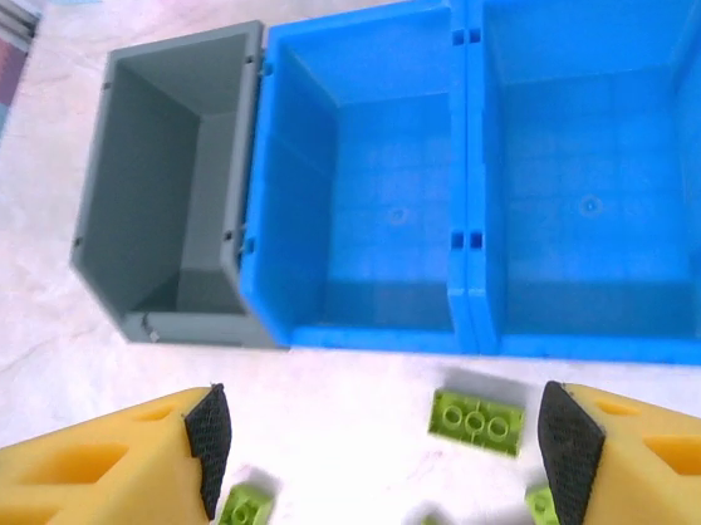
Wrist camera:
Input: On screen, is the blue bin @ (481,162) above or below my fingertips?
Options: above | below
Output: above
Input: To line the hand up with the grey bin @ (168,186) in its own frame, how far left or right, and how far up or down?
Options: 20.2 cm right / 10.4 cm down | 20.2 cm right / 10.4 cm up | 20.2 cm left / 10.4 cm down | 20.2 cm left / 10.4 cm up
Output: 20.2 cm left / 10.4 cm down
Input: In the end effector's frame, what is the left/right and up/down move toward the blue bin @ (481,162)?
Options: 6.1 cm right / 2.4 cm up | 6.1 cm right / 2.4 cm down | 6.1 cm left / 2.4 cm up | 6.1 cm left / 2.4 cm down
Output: 6.1 cm right / 2.4 cm down
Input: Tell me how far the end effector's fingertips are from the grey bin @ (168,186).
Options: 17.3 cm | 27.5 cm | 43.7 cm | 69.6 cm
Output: 43.7 cm
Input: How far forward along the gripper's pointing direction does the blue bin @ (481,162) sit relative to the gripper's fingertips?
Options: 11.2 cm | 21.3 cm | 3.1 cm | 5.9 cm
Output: 21.3 cm
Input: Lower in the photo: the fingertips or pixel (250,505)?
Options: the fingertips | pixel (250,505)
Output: pixel (250,505)
